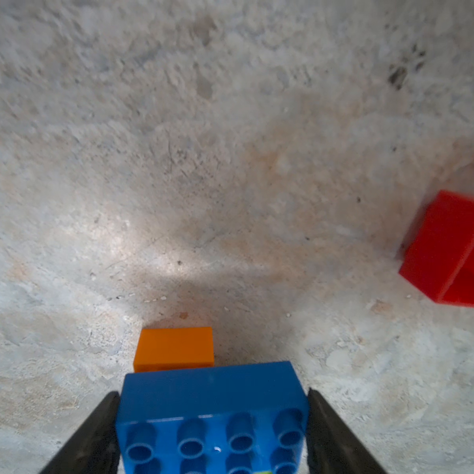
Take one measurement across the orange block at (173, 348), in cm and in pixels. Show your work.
True size ~ 3.1 cm
Opposite edges: (136, 350), (213, 346)
Size in the image = sqrt((213 - 136)**2 + (350 - 346)**2) = 77 px
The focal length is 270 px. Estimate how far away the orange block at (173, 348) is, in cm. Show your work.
Distance from the camera = focal length * true size / size in the image = 270 * 3.1 / 77 = 10.9 cm
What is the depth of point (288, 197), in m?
0.097
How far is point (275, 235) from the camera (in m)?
0.103
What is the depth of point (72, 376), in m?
0.132
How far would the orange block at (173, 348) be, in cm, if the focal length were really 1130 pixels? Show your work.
Distance from the camera = focal length * true size / size in the image = 1130 * 3.1 / 77 = 45.5 cm
